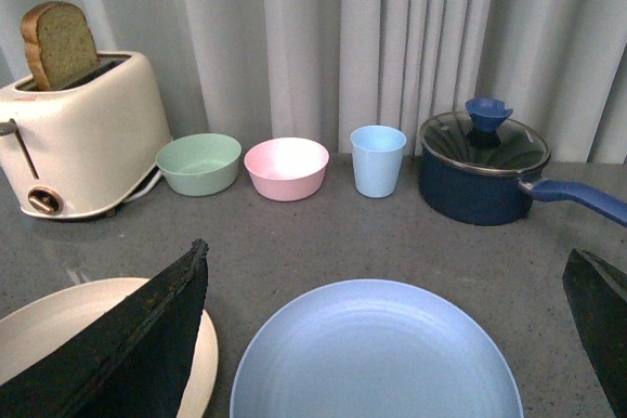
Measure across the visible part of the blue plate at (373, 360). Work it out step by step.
True span ≈ 21.2 cm
Edge pixels: (246, 349), (498, 349)
Apparent span = 498 − 246 = 252 px
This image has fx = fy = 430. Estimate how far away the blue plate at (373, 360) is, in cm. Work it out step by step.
Depth = focal length × true span ÷ apparent span = 430 × 21.2 ÷ 252 = 36.2 cm
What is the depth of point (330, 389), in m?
0.356
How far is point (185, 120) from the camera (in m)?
0.717
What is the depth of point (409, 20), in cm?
57.9
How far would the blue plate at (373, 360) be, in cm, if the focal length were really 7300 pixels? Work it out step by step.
Depth = focal length × true span ÷ apparent span = 7300 × 21.2 ÷ 252 = 614.1 cm
